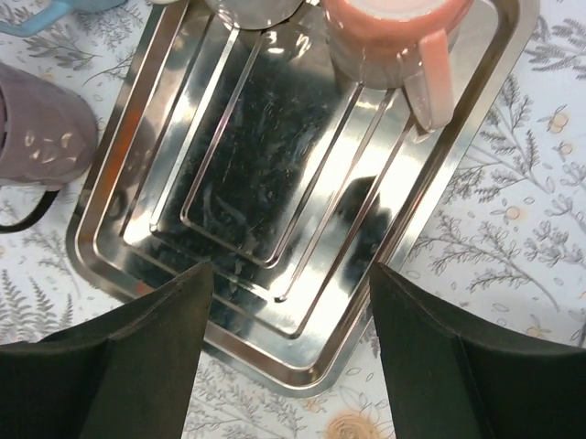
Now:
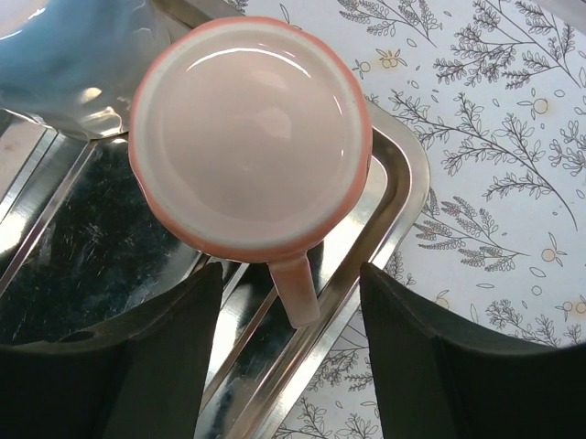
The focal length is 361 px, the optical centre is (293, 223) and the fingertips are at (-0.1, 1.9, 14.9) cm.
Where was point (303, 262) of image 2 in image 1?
[443, 38]
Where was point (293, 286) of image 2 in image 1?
[437, 64]
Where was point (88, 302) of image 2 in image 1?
[270, 149]
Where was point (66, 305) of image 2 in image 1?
[256, 153]
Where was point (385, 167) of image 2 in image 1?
[495, 7]
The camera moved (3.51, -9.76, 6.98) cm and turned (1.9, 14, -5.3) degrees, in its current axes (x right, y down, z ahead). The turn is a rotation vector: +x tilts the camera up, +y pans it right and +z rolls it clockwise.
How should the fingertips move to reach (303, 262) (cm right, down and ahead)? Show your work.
Same point in image 1: (443, 38)
Lens distortion: small
With the camera's turn undone = (443, 38) rotated by (-1.9, -14, 5.3) degrees = (360, 75)
Disparity in y = 75 - 262 = -187 px
Pixels from centre = 75 - 223 = -148 px
Depth = (focal length * move down - pixels from centre * move ahead) / disparity = (361 * (-9.76) - (-148) * 6.98) / (-187) = (-3523.36 - (-1033.04)) / (-187) = -2490.32 / (-187) = 13.3 cm
Right of the camera = (x - centre x) * depth / focal length = (303 - 293) * 13.3 / 361 = 0.4 cm
Down from the camera = (y - centre y) * depth / focal length = (262 - 223) * 13.3 / 361 = 1.4 cm
From the fingertips = (right, down, depth) - fingertips = (0.4, 1.4, 13.3) - (-0.1, 1.9, 14.9) = (0.5, -0.5, -1.6) cm
If I closed now, would that point be between the fingertips? maybe
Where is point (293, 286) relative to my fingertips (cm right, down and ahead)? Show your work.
Same point in image 1: (437, 64)
Lens distortion: small
With the camera's turn undone = (437, 64) rotated by (-1.9, -14, 5.3) degrees = (353, 97)
Disparity in y = 97 - 286 = -189 px
Pixels from centre = 97 - 223 = -126 px
Depth = (focal length * move down - pixels from centre * move ahead) / disparity = (361 * (-9.76) - (-126) * 6.98) / (-189) = (-3523.36 - (-879.48)) / (-189) = -2643.88 / (-189) = 14.0 cm
Right of the camera = (x - centre x) * depth / focal length = (293 - 293) * 14.0 / 361 = 0.0 cm
Down from the camera = (y - centre y) * depth / focal length = (286 - 223) * 14.0 / 361 = 2.4 cm
From the fingertips = (right, down, depth) - fingertips = (0.0, 2.4, 14.0) - (-0.1, 1.9, 14.9) = (0.1, 0.5, -0.9) cm
If I closed now, would that point be between the fingertips? yes
